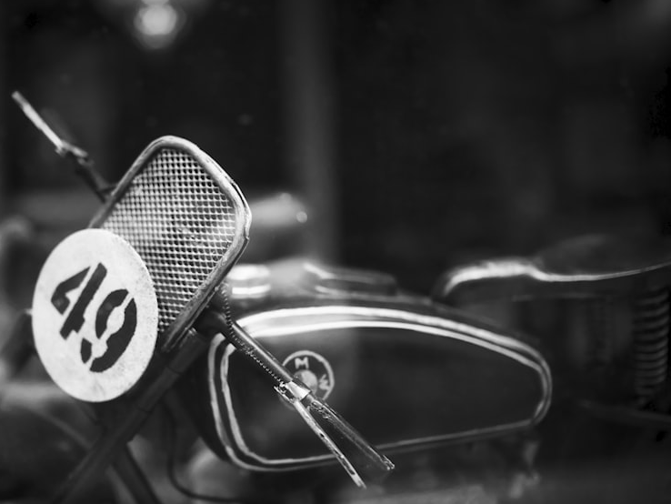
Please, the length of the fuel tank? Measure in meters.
0.50

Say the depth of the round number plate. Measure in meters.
1.24

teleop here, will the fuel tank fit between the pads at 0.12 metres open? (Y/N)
N.

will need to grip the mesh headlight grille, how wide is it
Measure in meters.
0.20

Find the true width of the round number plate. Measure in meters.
0.23

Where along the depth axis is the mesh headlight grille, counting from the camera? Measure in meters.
1.23

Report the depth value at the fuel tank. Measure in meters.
1.30

